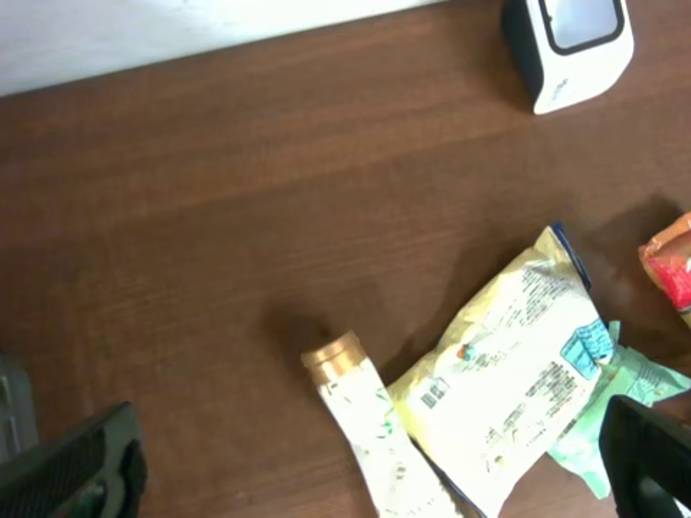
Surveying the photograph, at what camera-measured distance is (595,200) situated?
434 mm

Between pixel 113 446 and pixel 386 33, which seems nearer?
pixel 113 446

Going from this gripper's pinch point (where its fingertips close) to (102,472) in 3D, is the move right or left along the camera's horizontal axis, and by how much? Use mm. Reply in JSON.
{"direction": "left", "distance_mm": 49}

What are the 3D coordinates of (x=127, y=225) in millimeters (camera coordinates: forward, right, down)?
(448, -202, -32)

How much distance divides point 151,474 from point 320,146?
32.9cm

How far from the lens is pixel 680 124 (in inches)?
17.47

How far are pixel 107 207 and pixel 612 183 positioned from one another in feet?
1.585

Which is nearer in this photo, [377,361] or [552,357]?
[552,357]

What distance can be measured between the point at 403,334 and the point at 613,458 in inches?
13.14

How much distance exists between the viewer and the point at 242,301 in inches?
16.98

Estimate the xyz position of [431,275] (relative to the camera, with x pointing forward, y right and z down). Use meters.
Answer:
(0.428, 0.080, 0.015)

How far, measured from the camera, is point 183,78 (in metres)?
0.473

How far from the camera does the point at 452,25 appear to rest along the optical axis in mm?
472

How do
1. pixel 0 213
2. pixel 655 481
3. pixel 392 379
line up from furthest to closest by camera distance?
pixel 0 213, pixel 392 379, pixel 655 481

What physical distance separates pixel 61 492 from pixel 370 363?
31.5 centimetres

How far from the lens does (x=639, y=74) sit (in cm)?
45.5

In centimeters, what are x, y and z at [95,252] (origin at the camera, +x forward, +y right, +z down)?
(44.4, -22.9, -0.6)

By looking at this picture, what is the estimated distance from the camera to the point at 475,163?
0.445 metres

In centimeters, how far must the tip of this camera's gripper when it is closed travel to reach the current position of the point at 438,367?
30.6

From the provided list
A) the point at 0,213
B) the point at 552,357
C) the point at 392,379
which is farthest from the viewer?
the point at 0,213

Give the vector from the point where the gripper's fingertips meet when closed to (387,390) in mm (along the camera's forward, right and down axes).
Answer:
(308, 32, 80)

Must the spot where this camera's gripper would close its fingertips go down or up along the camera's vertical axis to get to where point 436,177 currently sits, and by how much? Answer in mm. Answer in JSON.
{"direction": "up", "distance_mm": 112}

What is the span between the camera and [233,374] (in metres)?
0.420

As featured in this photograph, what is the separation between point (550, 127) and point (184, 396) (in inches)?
16.78

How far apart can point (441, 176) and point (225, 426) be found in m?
0.300

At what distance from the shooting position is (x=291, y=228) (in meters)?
0.441

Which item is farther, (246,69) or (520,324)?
(246,69)
